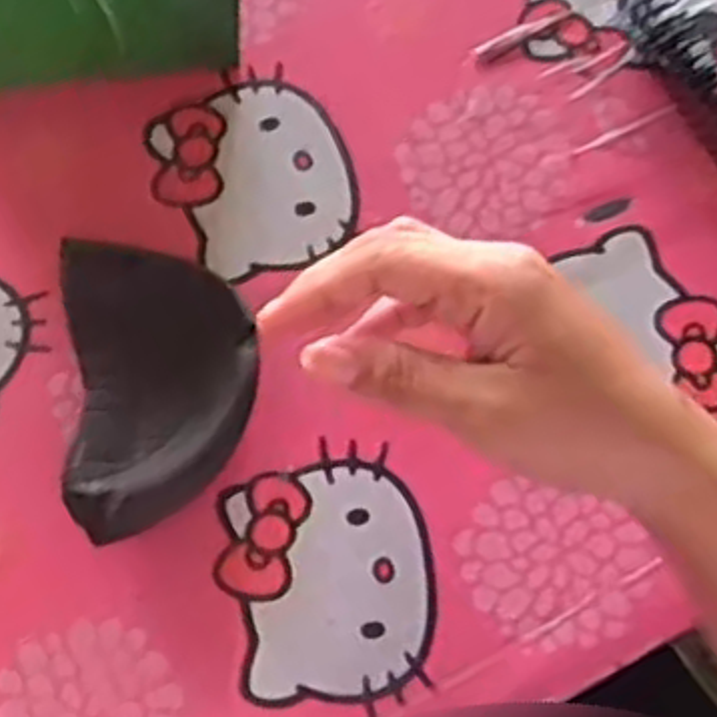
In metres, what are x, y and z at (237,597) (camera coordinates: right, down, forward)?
(-0.042, 0.082, 0.423)

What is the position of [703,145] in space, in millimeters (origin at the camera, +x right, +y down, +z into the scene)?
(134, -84, 493)

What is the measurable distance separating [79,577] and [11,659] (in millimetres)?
35

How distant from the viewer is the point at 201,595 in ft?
1.38

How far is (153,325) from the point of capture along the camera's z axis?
41.8 cm

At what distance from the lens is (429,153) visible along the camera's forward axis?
479 mm

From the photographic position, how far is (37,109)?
1.496 feet

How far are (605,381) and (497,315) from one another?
3.6 centimetres

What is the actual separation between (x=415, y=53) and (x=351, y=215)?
77 millimetres

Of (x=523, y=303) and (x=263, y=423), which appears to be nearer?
(x=523, y=303)

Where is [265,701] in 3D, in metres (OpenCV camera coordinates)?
(-0.032, 0.115, 0.418)

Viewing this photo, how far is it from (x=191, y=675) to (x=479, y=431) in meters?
0.14

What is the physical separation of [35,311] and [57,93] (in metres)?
0.09

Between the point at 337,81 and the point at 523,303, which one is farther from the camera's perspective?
the point at 337,81

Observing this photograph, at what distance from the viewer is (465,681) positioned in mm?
428

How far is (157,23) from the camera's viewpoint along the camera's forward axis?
1.466 ft

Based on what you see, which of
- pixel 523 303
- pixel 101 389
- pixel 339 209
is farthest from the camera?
pixel 339 209

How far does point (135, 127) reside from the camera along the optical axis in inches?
18.17

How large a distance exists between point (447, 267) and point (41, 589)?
0.588 ft

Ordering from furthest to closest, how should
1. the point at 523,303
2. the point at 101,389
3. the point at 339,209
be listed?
the point at 339,209, the point at 101,389, the point at 523,303

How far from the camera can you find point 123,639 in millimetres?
414

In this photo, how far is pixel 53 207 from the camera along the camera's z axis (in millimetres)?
448

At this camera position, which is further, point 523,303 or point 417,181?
point 417,181
